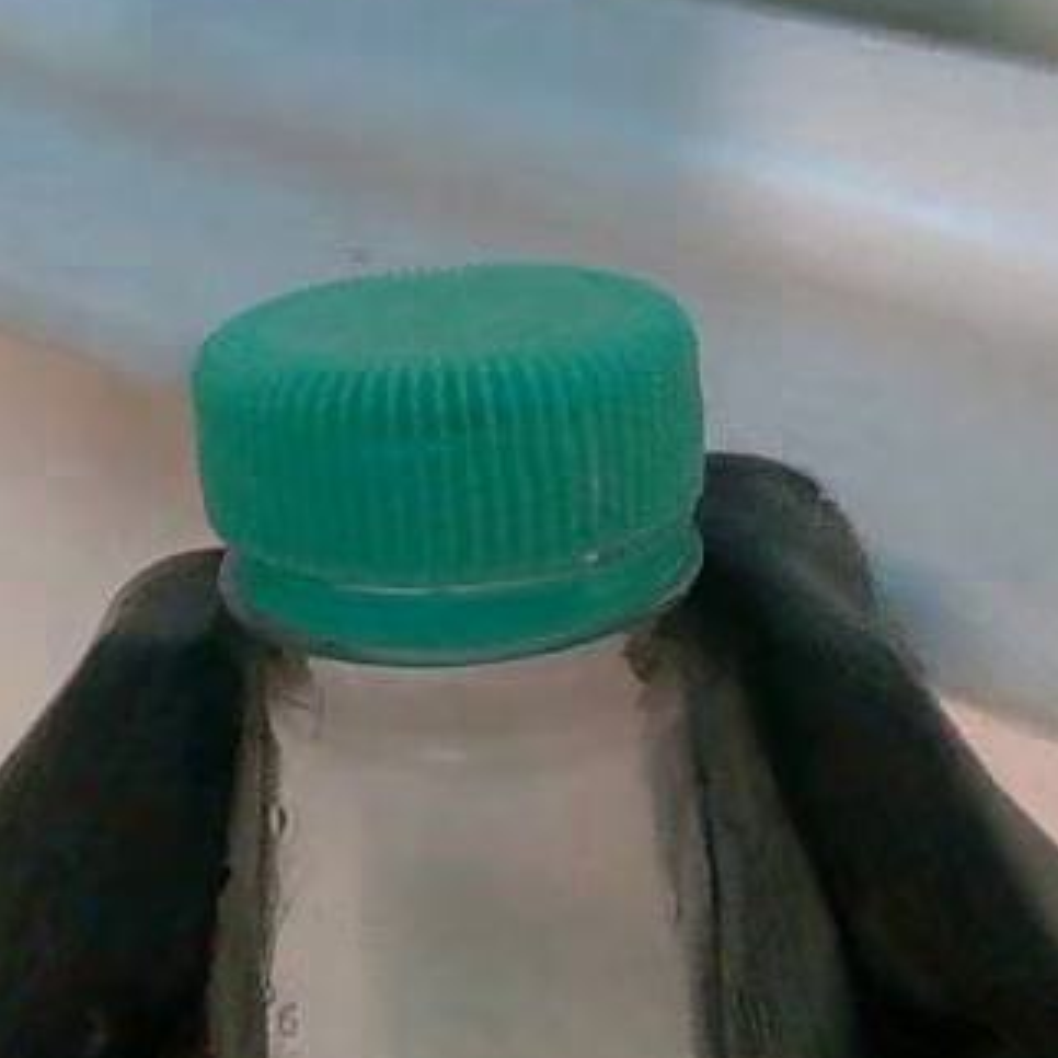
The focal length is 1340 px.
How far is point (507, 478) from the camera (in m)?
0.070
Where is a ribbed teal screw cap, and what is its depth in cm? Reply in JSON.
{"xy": [451, 461], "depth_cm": 6.9}
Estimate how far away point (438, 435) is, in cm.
6.9
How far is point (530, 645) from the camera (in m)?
0.074
